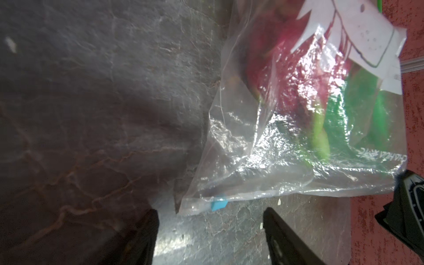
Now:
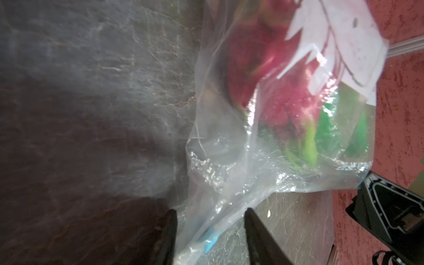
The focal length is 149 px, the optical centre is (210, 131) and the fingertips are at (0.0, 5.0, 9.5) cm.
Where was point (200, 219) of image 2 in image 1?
[210, 177]
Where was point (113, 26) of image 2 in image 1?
[169, 19]
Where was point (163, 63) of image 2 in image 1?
[199, 50]
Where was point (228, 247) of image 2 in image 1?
[239, 217]
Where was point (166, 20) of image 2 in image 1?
[204, 18]
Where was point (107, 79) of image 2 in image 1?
[162, 56]
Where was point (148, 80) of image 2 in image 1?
[188, 62]
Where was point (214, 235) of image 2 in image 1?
[222, 197]
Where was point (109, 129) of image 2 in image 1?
[160, 92]
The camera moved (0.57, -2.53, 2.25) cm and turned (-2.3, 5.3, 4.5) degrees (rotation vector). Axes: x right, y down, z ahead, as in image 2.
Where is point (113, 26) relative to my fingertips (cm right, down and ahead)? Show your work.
In image 1: (169, 19)
Lens distortion: small
Corrected for the turn = (169, 19) rotated by (2.3, -5.3, -4.5) degrees = (143, 10)
Disparity in x = 143 - 113 = 30 px
Pixels from centre = 143 - 210 = -67 px
Depth = (focal length * move right - pixels from centre * move ahead) / disparity = (149 * 0.57 - (-67) * 2.25) / 30 = (84.93 - (-150.75)) / 30 = 235.68 / 30 = 7.9 cm
Right of the camera ~ -5.1 cm
Down from the camera ~ -5.2 cm
Offset = (right, down, depth) - fingertips = (-5.1, -5.2, 7.9) - (0.0, 5.0, 9.5) = (-5.1, -10.2, -1.6) cm
Would the fingertips close on that exact spot? no
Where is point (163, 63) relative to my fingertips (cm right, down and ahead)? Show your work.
In image 1: (199, 50)
Lens distortion: small, but non-square pixels can throw off triangulation
Depth ~ 9.9 cm
Right of the camera ~ -3.2 cm
Down from the camera ~ -4.2 cm
Offset = (right, down, depth) - fingertips = (-3.2, -4.2, 9.9) - (0.0, 5.0, 9.5) = (-3.2, -9.2, 0.4) cm
Would the fingertips close on that exact spot? no
